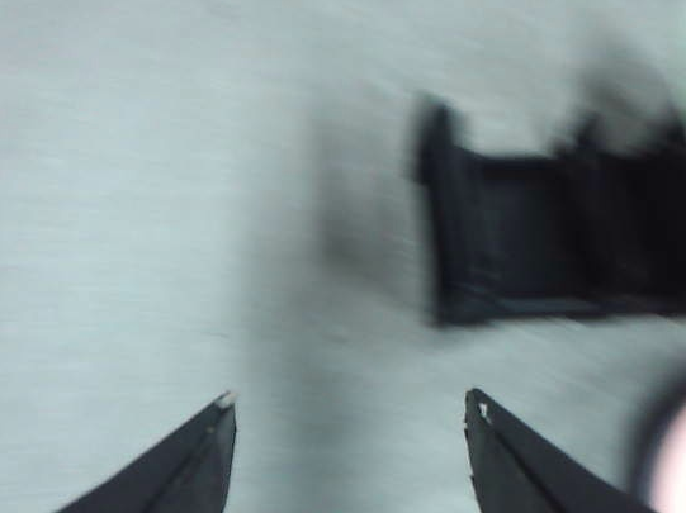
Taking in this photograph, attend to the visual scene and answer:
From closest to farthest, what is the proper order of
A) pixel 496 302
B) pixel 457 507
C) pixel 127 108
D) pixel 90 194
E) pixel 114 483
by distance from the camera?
pixel 114 483
pixel 457 507
pixel 496 302
pixel 90 194
pixel 127 108

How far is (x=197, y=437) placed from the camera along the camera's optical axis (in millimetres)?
100

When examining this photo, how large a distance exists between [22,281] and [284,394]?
0.178 m

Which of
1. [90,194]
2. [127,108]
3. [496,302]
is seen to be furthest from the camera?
[127,108]

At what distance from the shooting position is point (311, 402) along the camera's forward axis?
1.132 ft

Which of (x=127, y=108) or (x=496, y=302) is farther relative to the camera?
(x=127, y=108)

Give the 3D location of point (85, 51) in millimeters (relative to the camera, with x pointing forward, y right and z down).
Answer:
(431, -188, -151)

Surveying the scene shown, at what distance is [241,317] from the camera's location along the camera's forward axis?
1.190ft

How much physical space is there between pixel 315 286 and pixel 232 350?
6.5cm

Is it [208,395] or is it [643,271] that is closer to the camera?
[208,395]

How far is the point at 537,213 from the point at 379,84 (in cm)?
15.1

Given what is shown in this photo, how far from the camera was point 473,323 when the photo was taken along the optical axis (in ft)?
1.196

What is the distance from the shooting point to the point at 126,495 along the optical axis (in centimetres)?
8.3

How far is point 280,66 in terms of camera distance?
43.8cm

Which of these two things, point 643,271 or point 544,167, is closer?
point 643,271

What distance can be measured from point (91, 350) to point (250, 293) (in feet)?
0.326

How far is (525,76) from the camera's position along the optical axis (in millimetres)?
449

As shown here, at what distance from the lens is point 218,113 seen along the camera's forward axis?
16.49 inches

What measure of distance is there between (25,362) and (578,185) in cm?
35.9

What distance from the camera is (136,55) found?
43.3 cm

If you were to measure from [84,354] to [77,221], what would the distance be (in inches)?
3.53

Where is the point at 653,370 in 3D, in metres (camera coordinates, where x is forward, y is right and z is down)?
(0.365, 0.198, 0.073)

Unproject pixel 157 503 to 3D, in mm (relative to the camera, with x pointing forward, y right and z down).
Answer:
(83, -27, 36)
